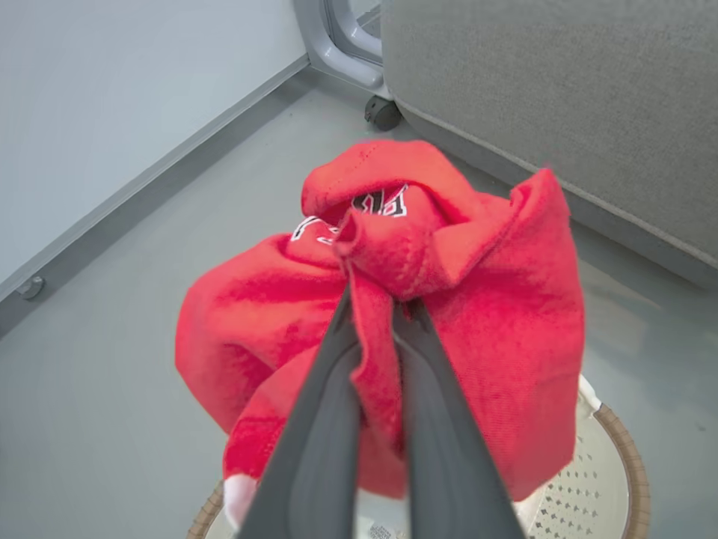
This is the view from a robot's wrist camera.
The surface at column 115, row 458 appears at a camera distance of 42 cm.
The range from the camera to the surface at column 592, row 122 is 31 cm.
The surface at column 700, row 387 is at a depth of 35 cm.
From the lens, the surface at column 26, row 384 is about 48 cm away.
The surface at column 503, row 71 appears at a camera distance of 33 cm.
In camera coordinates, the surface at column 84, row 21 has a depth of 38 cm.
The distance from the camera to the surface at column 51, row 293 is 54 cm.
